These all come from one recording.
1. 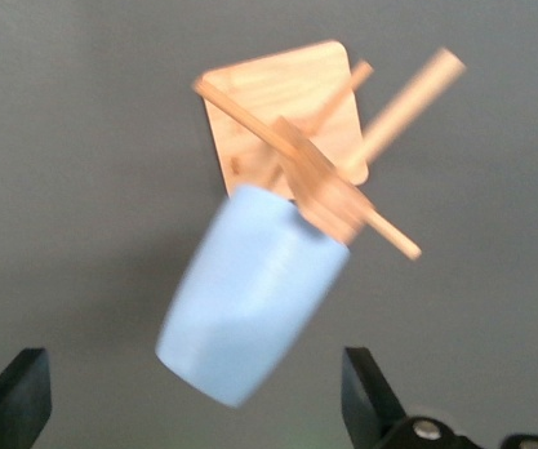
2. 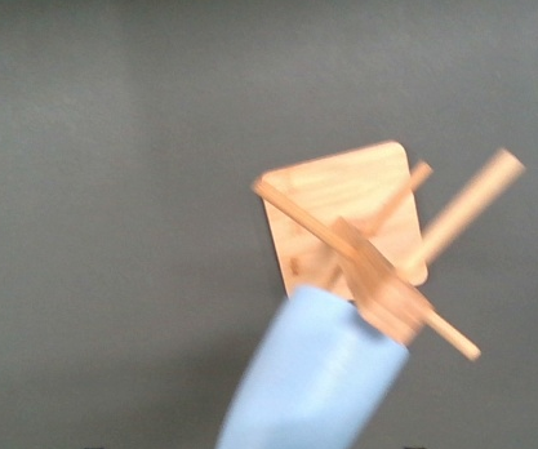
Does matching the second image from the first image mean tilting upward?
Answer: Yes
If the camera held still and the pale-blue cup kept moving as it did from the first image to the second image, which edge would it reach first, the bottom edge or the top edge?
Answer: The bottom edge
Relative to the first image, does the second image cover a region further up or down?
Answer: Up
